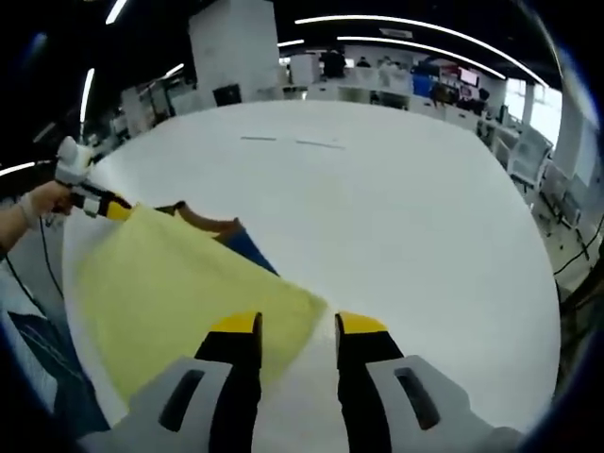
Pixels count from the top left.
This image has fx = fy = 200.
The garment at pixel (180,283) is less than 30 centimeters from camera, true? Yep
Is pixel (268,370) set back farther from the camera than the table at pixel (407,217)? Nope
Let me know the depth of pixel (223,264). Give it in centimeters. 18.2 centimeters
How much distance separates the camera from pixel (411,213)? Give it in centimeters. 21.6 centimeters
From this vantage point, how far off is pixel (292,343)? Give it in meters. 0.126 meters
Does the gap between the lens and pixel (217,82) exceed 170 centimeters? Yep
